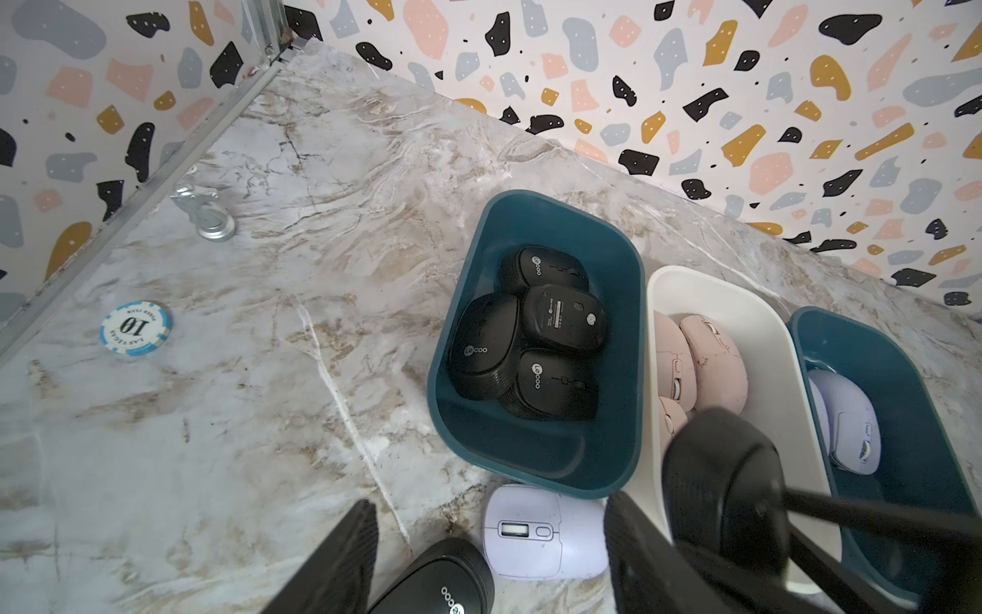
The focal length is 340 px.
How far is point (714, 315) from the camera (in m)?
0.39
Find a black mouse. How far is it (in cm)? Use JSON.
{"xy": [441, 585], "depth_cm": 22.0}
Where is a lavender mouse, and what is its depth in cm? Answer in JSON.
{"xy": [542, 531], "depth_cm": 24.2}
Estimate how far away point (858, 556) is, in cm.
26.0
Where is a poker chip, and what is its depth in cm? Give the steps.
Location: (136, 326)
Endpoints: (128, 304), (145, 354)
Span in the image = sqrt((145 - 128)^2 + (354 - 304)^2) = 53 px
Actual span: about 4.1 cm
Distance from the camera = focal length * actual span / span in the image = 340 * 4.1 / 53 = 26.3 cm
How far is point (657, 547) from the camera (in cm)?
7.3
